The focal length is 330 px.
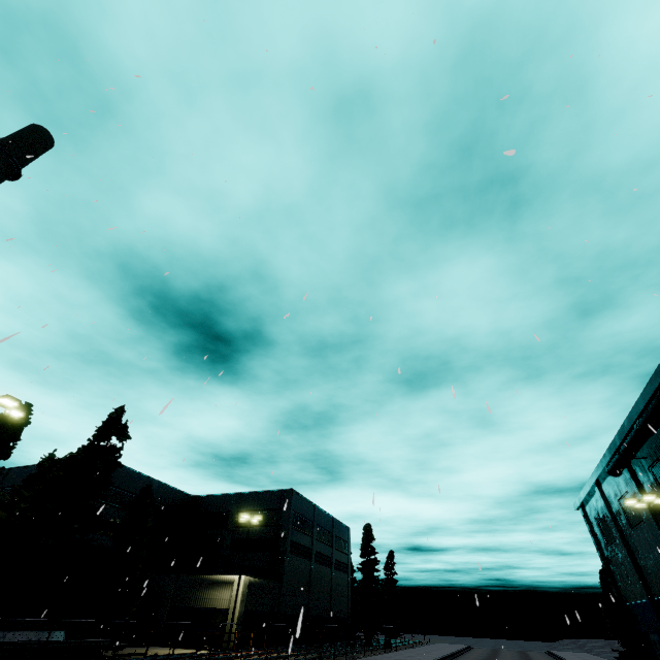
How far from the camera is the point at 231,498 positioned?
4606 centimetres

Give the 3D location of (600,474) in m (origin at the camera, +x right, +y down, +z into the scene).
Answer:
(28.79, 15.41, 35.09)

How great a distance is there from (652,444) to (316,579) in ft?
137

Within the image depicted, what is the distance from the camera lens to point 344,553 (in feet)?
186

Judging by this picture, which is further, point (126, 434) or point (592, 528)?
point (592, 528)

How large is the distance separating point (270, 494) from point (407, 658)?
2230 cm

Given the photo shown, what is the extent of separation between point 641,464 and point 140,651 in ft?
145

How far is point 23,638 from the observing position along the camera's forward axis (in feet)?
32.3

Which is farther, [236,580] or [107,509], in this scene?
[107,509]

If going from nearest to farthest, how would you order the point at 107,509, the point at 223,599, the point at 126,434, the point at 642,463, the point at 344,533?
1. the point at 126,434
2. the point at 642,463
3. the point at 223,599
4. the point at 107,509
5. the point at 344,533

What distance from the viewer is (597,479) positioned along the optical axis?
118ft

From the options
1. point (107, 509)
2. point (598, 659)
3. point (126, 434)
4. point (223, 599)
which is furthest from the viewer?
point (598, 659)

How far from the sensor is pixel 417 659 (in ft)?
95.3

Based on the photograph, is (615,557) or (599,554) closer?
(615,557)

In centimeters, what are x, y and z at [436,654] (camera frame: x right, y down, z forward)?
(1139, 3461, 3522)

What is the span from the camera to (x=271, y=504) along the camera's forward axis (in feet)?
143

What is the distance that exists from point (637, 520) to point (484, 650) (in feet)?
121

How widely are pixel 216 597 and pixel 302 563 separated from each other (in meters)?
14.2

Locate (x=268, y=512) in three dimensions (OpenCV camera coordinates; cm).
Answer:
(-802, 2379, 4312)

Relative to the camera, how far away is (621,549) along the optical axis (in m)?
36.1

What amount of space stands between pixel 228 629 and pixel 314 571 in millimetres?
18410

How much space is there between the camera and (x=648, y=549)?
99.5 feet

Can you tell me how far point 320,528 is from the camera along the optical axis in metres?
49.8
